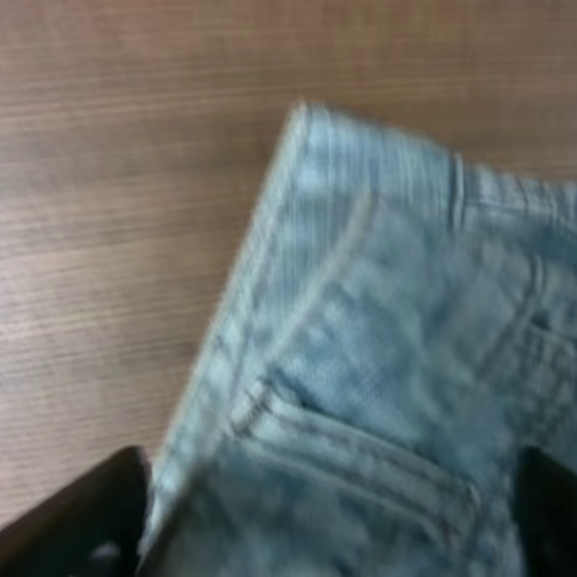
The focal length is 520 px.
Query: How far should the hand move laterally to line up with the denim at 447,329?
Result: right: 0.027 m
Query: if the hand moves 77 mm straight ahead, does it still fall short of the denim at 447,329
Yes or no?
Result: no
